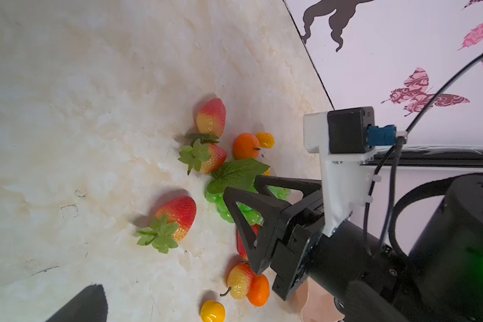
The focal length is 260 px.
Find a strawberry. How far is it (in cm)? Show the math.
Pixel: (172, 219)
Edge pixels: (151, 245), (193, 200)
Apparent size = √((193 − 151)² + (245 − 200)²) = 62 px
Physical size ≈ 6.2 cm
Depth = focal length × physical size ÷ apparent size = 260 × 6.2 ÷ 62 = 26.0 cm
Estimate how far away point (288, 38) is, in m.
0.519
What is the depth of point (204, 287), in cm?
33.1
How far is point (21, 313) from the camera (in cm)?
18.7
